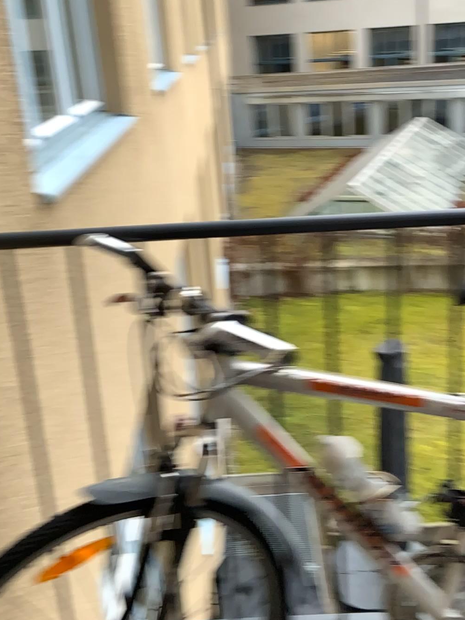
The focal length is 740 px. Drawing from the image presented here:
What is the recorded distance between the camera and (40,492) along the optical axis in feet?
6.28

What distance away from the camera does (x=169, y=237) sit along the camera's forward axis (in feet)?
4.70

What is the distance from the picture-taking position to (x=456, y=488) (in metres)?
1.41

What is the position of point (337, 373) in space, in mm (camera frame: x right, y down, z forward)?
(180, 108, 1277)

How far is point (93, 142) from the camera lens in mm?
3039

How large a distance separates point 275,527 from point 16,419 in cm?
73

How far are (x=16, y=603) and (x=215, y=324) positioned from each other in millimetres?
1138

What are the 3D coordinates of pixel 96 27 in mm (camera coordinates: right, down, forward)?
(-681, -1410, 3660)

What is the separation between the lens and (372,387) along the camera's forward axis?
1297 mm

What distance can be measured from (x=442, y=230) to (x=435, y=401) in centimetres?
33

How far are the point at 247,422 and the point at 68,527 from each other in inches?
13.2

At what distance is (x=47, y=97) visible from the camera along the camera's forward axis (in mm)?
3801

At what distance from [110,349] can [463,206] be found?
1.68 m

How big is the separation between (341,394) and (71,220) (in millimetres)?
1922

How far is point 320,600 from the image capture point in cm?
178

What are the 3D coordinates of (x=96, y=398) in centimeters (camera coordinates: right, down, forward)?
(-51, 33, 285)

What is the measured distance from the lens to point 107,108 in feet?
12.4

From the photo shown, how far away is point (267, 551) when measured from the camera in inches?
59.6
